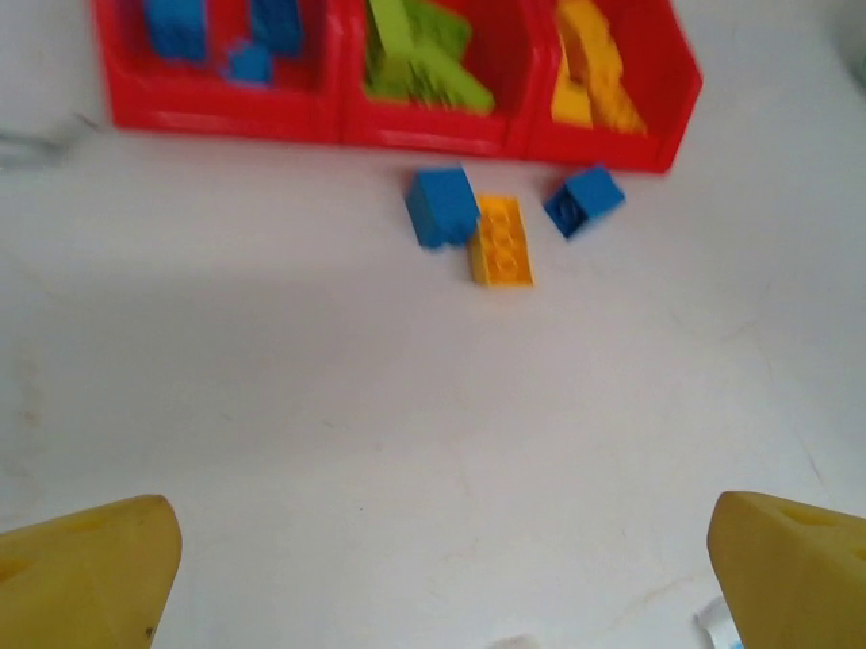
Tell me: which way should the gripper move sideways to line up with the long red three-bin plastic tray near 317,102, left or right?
left
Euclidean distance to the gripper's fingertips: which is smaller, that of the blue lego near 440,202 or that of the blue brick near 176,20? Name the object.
the blue lego
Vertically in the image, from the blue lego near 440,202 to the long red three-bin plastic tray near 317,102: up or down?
up
